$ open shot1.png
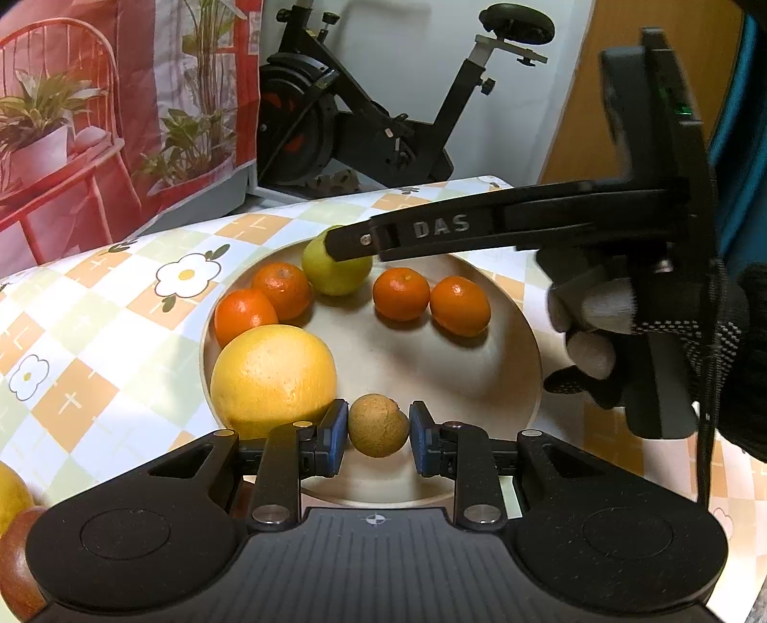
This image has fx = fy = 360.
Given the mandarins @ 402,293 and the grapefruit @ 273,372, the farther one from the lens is the mandarins.
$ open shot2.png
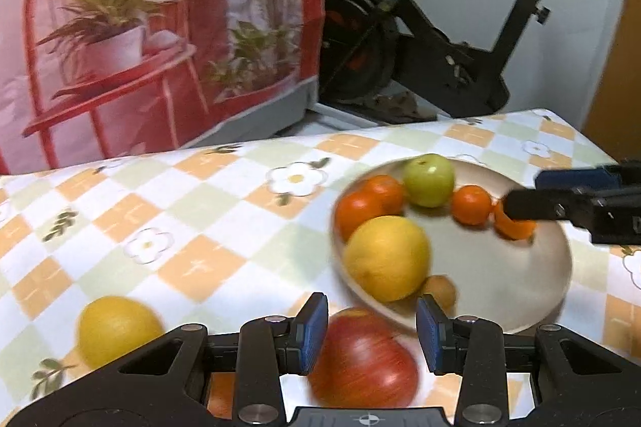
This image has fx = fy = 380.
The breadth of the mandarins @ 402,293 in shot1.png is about 0.037 metres.
